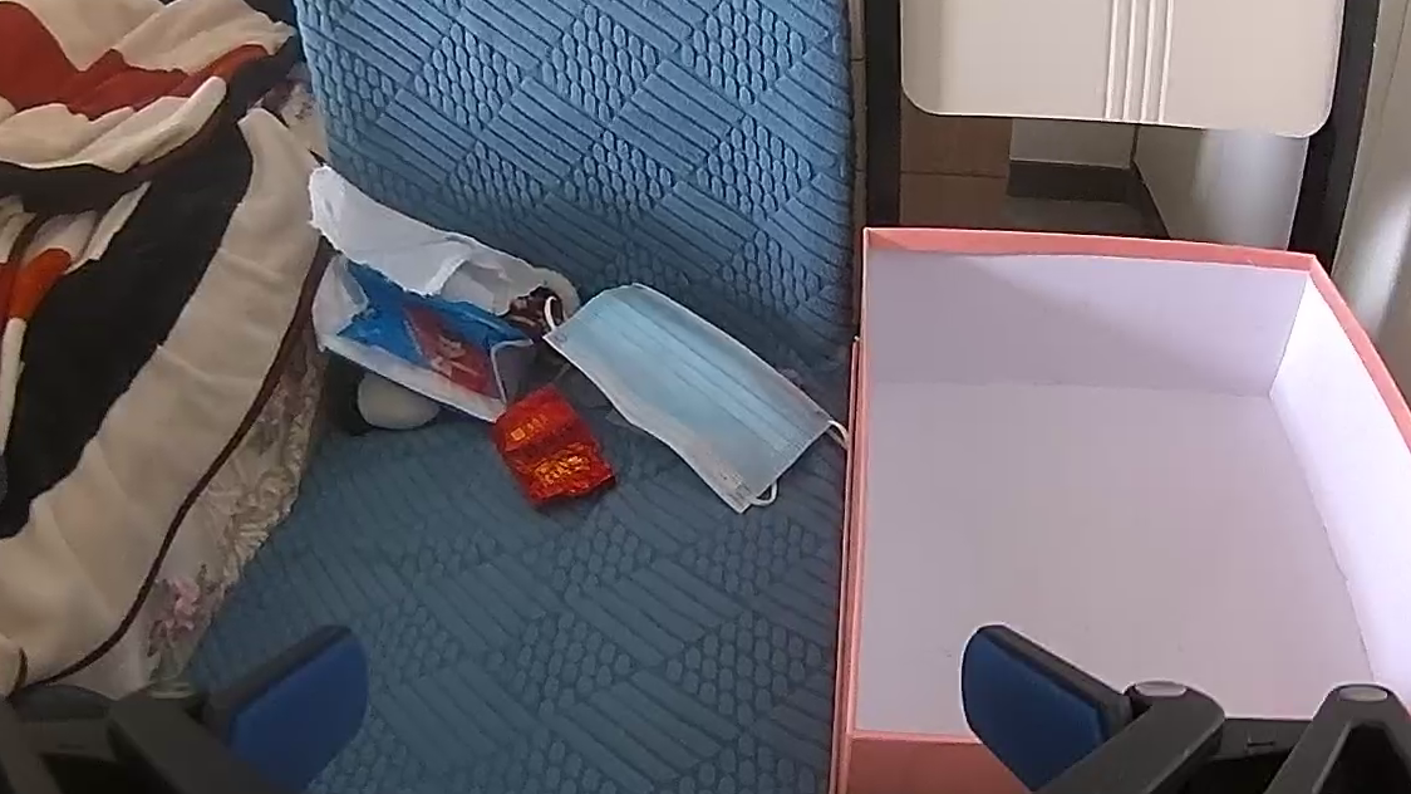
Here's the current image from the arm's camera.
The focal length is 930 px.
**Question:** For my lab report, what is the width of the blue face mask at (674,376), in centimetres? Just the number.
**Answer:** 8.4

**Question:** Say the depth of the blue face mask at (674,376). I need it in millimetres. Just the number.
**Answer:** 591

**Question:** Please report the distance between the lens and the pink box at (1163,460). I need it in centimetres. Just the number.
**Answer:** 53.0

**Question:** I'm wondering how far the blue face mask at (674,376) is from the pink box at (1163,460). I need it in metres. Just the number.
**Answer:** 0.321

